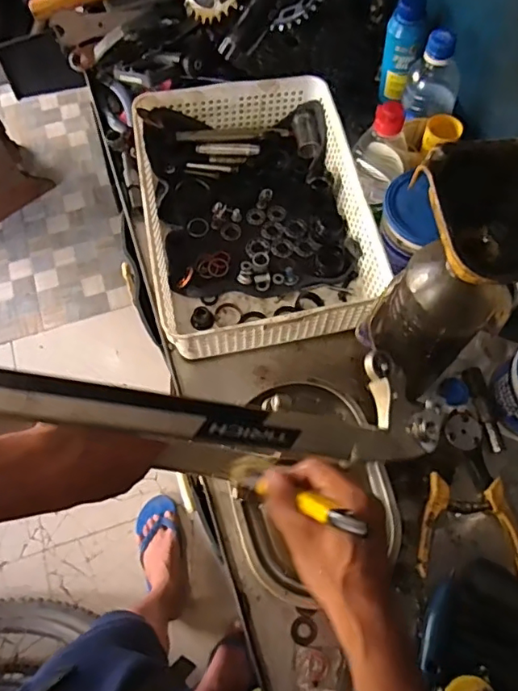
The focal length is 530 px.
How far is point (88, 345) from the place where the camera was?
152.3 centimetres

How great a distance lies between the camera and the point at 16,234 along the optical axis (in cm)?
164.7

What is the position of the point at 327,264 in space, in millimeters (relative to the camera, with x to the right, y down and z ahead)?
(82, -97, 633)

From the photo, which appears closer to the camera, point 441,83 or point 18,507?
point 18,507

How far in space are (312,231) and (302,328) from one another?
0.498ft

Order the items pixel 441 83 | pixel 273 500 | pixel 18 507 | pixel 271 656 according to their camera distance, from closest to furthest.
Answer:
1. pixel 18 507
2. pixel 273 500
3. pixel 271 656
4. pixel 441 83

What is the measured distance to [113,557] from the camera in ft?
4.365

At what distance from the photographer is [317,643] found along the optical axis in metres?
0.497

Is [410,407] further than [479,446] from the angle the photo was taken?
No

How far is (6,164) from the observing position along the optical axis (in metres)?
1.573

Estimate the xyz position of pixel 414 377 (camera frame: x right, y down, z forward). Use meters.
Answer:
(0.144, 0.029, 0.492)

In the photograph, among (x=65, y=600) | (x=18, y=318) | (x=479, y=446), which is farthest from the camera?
(x=18, y=318)

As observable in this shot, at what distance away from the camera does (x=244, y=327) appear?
53.9 centimetres

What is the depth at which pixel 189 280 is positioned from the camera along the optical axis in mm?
616

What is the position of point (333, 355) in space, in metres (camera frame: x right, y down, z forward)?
(0.087, 0.012, 0.621)

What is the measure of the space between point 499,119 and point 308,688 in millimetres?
605

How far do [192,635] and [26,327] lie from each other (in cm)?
95.1

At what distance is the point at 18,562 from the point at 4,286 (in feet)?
2.593

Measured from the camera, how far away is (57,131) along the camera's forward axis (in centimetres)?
180.8

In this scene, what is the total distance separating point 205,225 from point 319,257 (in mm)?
152

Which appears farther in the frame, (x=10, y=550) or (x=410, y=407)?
(x=10, y=550)

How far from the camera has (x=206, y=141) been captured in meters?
0.693

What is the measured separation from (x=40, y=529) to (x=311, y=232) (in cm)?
102.5
